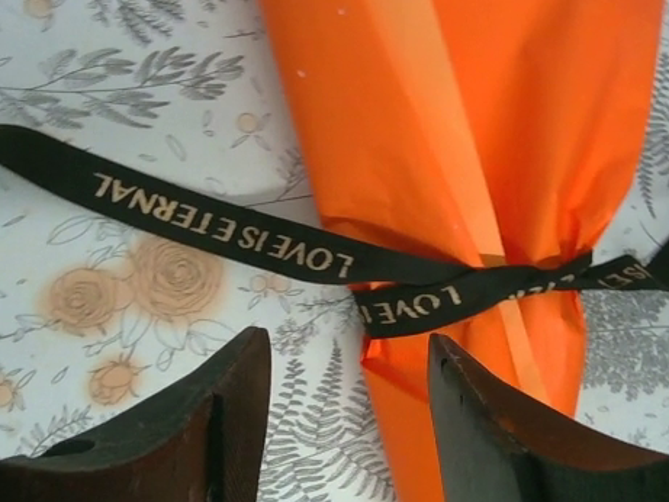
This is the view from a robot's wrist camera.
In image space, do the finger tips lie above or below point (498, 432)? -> In the photo, the finger tips are above point (498, 432).
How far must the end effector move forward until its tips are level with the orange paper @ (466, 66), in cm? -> 16.1 cm in the pointing direction.
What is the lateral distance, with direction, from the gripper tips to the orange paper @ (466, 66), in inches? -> Something like 2.1 in right.
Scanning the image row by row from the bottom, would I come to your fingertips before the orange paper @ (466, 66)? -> Yes.
